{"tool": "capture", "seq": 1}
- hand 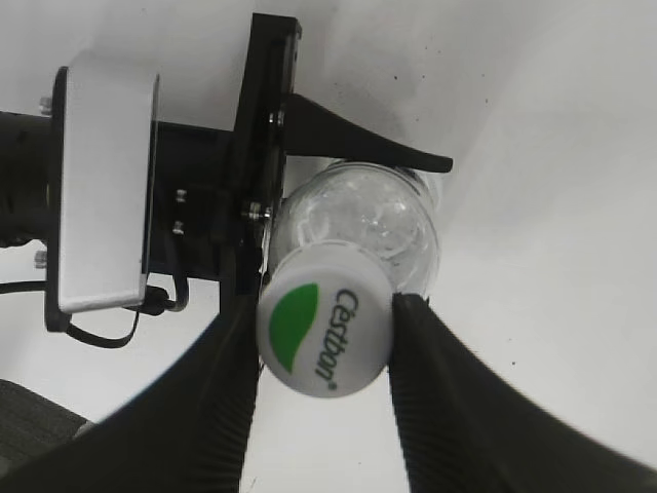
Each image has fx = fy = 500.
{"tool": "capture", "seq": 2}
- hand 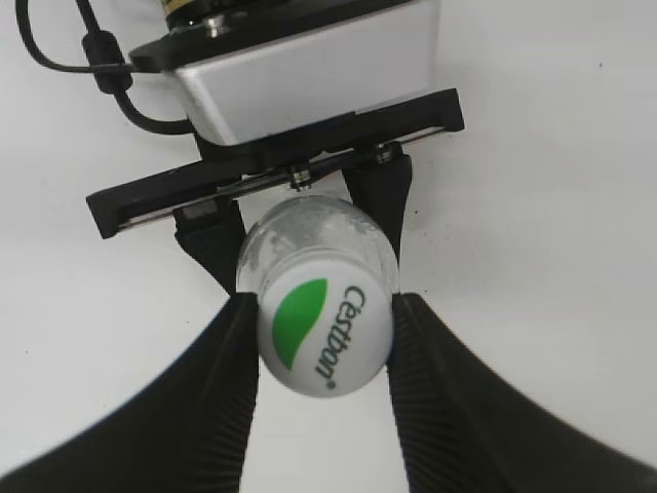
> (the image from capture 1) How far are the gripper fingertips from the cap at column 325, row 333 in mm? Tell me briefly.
The distance from the fingertips to the cap at column 325, row 333 is 11 millimetres.
